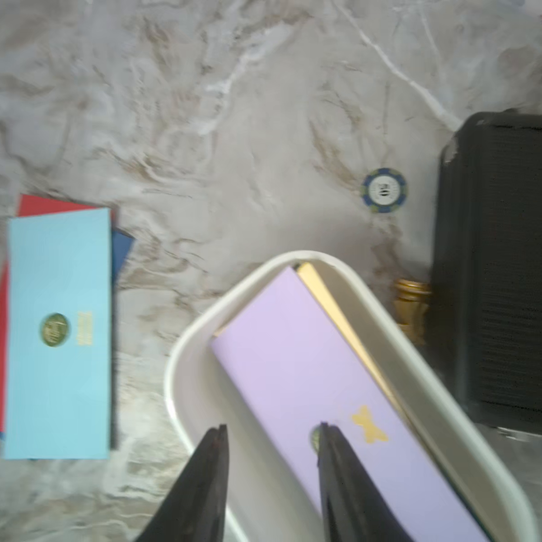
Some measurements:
- Lateral offset, tool tip to the white storage box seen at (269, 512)?
- left 0.4 cm
- which direction should the robot hand go, and how much, to face the blue-and-green round chip straight on
- right 10.0 cm / up 2.6 cm
- Along the viewing direction, how far away is the blue-and-green round chip?
- 28.2 cm
- Looking down the gripper's axis, how far ahead of the tips is the white storage box?
- 6.7 cm
